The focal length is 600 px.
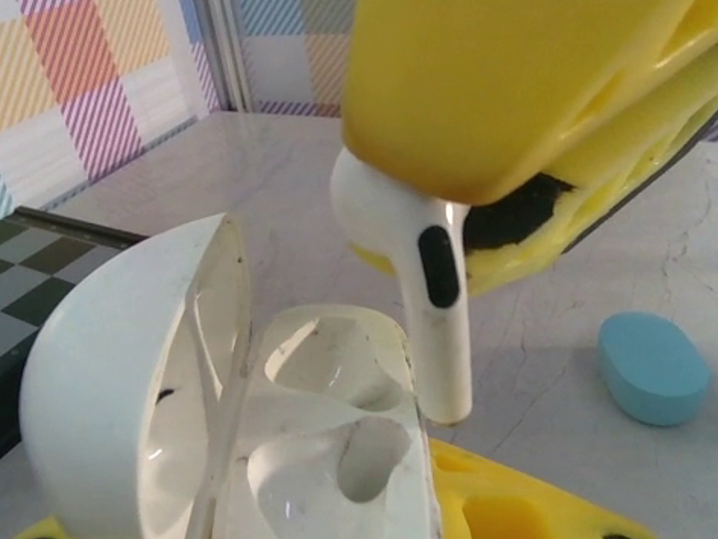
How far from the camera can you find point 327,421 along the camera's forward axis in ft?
0.205

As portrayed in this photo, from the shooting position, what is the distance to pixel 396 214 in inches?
2.12

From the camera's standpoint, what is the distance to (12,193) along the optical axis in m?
0.557

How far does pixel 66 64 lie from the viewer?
0.586m

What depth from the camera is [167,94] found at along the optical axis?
2.357 ft

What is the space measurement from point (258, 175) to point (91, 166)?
207 millimetres

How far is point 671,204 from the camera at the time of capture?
17.58 inches

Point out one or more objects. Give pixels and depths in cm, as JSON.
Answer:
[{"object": "white charging case", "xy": [301, 491], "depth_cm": 5.7}]

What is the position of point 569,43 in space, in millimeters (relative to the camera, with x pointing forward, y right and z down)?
(44, 15, -17)

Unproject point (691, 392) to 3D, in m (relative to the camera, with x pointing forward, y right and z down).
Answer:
(0.273, 0.147, 0.054)

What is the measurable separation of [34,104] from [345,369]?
61.0 cm

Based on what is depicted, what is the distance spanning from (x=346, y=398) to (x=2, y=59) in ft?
1.979

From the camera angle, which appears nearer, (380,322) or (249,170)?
(380,322)

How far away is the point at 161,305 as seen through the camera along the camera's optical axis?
0.184 ft

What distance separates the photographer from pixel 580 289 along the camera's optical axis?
37.6cm

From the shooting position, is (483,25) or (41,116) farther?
(41,116)

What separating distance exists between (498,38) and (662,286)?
37.0cm

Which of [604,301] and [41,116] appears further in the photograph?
[41,116]
